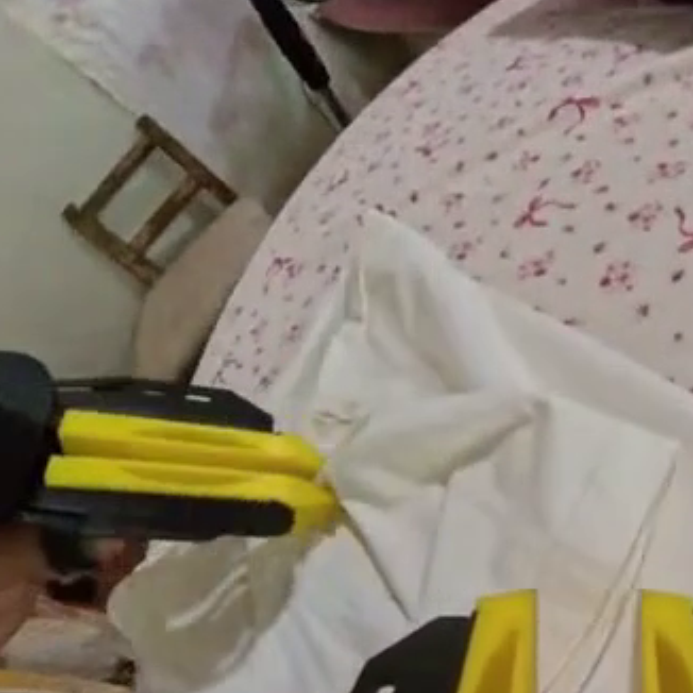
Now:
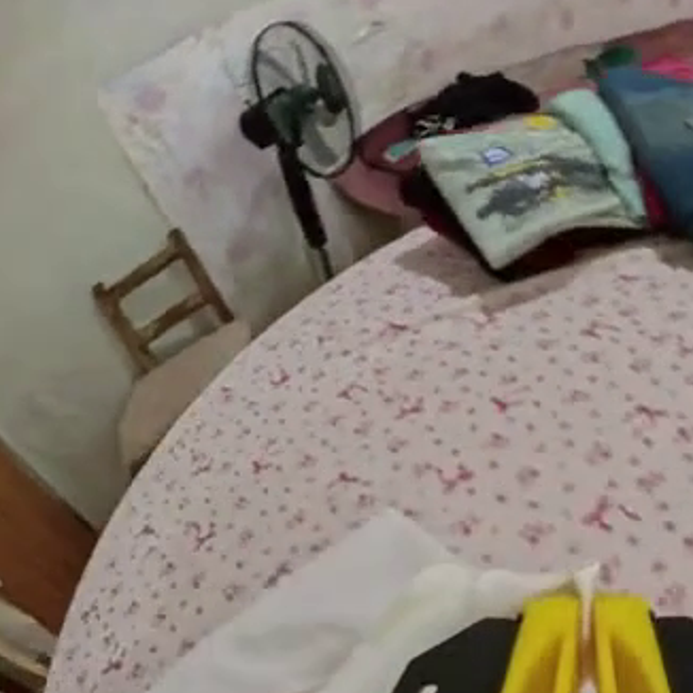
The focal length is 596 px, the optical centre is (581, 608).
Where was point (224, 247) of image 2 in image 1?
[205, 121]
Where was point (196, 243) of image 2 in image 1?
[171, 126]
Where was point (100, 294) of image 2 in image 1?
[74, 216]
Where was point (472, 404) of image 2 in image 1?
out of view
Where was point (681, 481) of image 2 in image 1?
out of view
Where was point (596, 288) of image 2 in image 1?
out of view
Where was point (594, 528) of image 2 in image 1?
out of view
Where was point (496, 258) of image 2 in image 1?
out of view
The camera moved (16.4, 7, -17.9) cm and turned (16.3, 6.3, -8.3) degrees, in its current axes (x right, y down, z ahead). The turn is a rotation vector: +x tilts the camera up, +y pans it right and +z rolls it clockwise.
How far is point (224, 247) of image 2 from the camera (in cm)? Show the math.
In image 1: (205, 121)
Lens distortion: too large to triangulate
Estimated depth ≈ 121.6 cm
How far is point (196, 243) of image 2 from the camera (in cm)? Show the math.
In image 1: (171, 126)
Lens distortion: too large to triangulate
Estimated depth ≈ 116.9 cm
